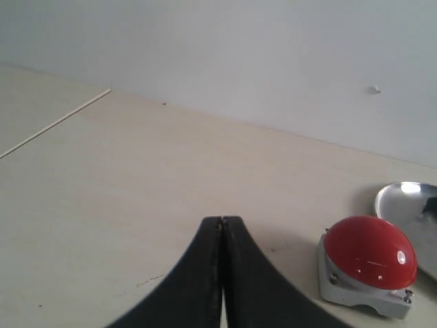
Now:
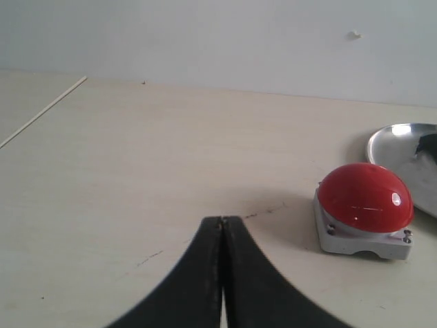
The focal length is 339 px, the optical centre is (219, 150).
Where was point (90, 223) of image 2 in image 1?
[96, 235]
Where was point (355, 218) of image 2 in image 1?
[359, 270]
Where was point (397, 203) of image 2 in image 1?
[402, 261]
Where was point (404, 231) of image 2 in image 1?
[406, 291]
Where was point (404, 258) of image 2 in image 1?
[402, 318]
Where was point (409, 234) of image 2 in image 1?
[410, 294]
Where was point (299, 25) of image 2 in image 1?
[321, 73]
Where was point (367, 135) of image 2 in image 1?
[376, 189]
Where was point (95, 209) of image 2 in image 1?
[103, 222]
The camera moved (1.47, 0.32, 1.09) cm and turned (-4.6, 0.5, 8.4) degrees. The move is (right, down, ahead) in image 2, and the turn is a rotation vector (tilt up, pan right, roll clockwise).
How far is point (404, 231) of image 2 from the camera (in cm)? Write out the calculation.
In image 1: (406, 291)
Lens distortion: small
Without the rotation = (406, 291) rotated by (4.6, -0.5, -8.4) degrees = (413, 232)
Disparity in x = 413 - 404 = 9 px, too small to triangulate
Depth by eye ≈ 33.9 cm
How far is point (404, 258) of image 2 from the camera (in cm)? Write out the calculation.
In image 1: (402, 318)
Lens distortion: small
Without the rotation = (402, 318) rotated by (4.6, -0.5, -8.4) degrees = (412, 258)
Disparity in x = 412 - 404 = 8 px, too small to triangulate
Depth by eye ≈ 33.7 cm
